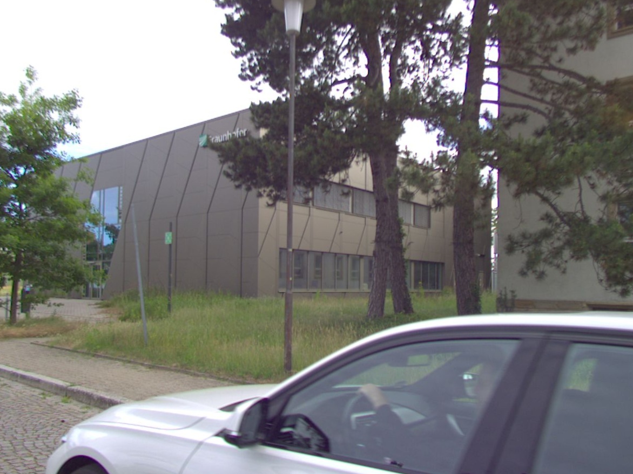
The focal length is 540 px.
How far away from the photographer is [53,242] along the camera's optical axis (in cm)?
1430

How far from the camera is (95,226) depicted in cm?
1558

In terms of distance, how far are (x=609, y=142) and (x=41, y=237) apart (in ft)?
52.2

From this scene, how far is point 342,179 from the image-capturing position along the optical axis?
11576mm

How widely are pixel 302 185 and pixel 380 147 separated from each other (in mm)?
2306

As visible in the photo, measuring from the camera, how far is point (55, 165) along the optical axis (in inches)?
659

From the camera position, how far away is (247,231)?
88.2 ft

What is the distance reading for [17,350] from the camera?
11.1 m

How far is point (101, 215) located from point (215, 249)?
12905mm

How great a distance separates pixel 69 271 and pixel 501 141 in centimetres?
1240

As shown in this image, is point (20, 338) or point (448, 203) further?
point (20, 338)

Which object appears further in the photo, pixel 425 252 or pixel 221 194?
pixel 425 252

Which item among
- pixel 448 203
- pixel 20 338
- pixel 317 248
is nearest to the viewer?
pixel 448 203

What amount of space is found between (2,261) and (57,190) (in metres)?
2.35

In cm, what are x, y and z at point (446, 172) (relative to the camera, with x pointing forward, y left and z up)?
(967, -228, 110)

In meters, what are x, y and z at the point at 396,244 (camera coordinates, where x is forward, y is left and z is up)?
(18.00, -2.66, -0.24)

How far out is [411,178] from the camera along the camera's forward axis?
9185 mm

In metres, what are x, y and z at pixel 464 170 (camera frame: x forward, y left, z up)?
(9.05, -2.44, 1.06)

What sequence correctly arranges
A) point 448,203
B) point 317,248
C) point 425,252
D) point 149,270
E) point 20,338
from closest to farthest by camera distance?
point 448,203, point 20,338, point 317,248, point 149,270, point 425,252

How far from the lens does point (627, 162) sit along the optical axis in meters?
9.96

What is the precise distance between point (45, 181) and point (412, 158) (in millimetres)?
12897

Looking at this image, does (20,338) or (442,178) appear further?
(20,338)

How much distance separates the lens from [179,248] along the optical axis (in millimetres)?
30227
